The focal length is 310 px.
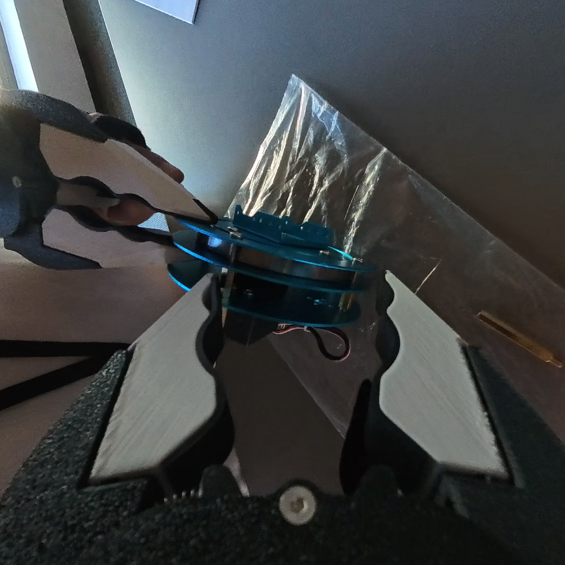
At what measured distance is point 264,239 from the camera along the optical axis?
0.550 ft

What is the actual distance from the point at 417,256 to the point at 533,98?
0.097 metres

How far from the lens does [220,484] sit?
2.19 inches

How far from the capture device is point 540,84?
0.521ft

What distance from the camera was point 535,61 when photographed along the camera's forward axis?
16.0cm

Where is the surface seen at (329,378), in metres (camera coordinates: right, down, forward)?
(0.039, 0.078, 0.244)

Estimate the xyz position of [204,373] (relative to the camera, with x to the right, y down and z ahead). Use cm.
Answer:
(-2.0, 2.4, 8.1)

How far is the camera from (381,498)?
49 millimetres

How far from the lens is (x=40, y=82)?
5.871ft

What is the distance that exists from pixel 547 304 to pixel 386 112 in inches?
5.94

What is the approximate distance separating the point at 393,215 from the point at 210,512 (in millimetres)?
199

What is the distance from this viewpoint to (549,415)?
157mm

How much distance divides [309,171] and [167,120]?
0.201 meters

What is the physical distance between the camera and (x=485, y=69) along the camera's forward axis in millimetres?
174

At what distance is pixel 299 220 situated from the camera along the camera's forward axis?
258mm

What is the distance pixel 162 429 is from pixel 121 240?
0.449 feet

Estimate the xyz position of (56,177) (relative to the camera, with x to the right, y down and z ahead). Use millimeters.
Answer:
(-120, -55, 182)
